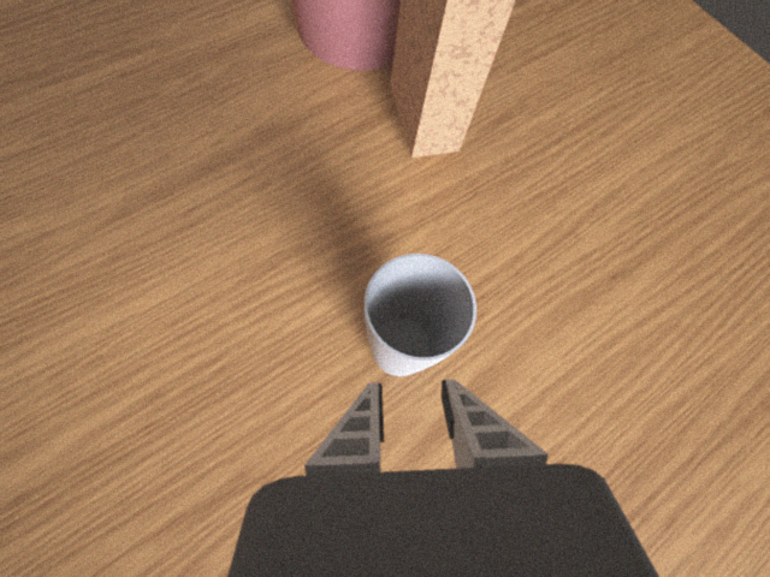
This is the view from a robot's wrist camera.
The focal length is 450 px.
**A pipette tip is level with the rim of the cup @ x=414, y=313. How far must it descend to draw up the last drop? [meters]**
0.07 m

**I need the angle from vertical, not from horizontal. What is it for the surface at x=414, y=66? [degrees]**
0 deg

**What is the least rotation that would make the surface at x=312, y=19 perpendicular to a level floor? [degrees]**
3 deg

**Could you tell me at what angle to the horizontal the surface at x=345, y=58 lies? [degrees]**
84 deg

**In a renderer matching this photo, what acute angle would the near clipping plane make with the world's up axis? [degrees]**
68 deg

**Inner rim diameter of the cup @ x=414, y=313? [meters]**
0.05 m

